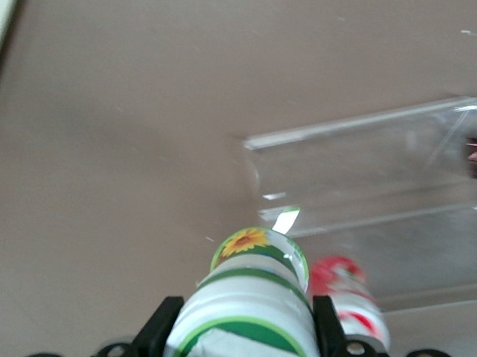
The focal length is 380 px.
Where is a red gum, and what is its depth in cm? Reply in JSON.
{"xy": [347, 297], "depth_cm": 27.4}
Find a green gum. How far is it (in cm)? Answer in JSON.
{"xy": [249, 337], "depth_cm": 12.2}
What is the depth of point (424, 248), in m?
0.43
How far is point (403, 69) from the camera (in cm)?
38.7
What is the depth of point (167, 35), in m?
0.39
